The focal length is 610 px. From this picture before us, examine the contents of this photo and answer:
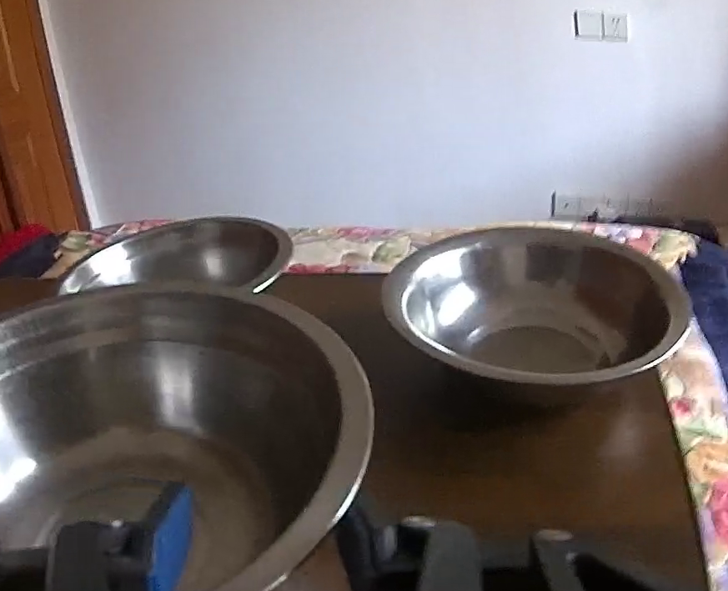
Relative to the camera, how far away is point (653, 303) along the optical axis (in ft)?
0.783

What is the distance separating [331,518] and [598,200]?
1.905 metres

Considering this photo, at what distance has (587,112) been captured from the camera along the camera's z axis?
171.5 cm

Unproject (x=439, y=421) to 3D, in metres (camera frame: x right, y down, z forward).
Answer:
(0.030, 0.048, 0.232)

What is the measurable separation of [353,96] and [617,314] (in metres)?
1.729

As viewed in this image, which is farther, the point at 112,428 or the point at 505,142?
the point at 505,142

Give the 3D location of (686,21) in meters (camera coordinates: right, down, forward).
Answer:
(0.972, -0.814, 1.497)

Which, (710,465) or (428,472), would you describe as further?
(710,465)

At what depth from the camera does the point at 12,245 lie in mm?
1179

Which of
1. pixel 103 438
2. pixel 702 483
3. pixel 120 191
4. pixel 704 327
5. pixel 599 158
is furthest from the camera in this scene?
pixel 120 191

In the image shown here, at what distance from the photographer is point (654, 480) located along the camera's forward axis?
0.192 m

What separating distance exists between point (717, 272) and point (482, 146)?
983mm

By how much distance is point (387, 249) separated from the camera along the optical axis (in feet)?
4.077

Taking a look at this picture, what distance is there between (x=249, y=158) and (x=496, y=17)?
943mm

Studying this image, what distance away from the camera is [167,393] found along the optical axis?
0.184m

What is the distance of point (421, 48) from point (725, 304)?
118.7cm

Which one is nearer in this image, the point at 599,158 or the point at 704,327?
the point at 704,327

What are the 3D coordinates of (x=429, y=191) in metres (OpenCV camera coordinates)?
(0.212, -0.334, 1.956)

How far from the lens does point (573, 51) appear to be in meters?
1.639

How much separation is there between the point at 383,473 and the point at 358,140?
1805mm

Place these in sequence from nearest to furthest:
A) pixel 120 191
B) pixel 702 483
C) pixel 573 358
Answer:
pixel 573 358
pixel 702 483
pixel 120 191

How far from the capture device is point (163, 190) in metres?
2.164

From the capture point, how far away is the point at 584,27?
1.598 metres
